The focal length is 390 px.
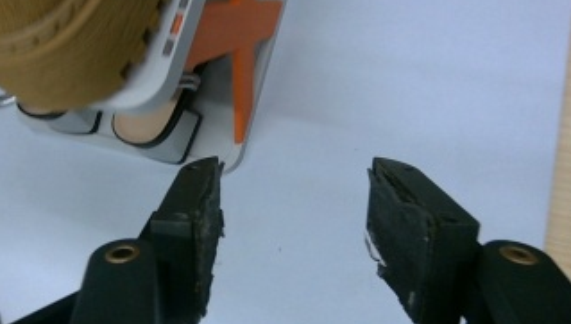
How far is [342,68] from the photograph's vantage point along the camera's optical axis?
36.1 centimetres

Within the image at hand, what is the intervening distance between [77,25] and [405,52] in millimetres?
284

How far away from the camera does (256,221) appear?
1.112 ft

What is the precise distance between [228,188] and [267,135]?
6.0 centimetres

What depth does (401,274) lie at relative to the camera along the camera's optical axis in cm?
8.4

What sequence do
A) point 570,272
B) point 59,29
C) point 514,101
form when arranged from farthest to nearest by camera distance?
point 514,101
point 570,272
point 59,29

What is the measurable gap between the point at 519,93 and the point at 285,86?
0.200 metres

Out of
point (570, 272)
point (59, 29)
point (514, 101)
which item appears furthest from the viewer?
point (514, 101)

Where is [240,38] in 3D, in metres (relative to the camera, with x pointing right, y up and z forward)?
(-0.035, 0.096, 0.302)

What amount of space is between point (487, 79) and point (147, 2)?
29.1 cm

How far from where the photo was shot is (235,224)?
34.0 centimetres

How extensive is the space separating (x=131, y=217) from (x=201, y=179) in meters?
0.293

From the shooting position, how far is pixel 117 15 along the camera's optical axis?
0.546 feet

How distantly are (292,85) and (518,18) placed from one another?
0.206m

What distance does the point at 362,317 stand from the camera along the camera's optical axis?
314 millimetres

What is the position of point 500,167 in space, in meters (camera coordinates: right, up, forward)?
(0.175, -0.005, 0.329)

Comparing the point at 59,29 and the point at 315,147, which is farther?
the point at 315,147

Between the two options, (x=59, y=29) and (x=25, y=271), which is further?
(x=25, y=271)

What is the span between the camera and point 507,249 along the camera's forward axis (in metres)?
0.071

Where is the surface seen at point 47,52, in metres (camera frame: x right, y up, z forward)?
(-0.099, 0.045, 0.155)

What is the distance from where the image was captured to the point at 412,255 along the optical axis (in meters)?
0.079

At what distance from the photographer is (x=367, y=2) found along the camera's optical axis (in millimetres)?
373

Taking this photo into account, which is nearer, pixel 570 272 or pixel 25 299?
pixel 570 272
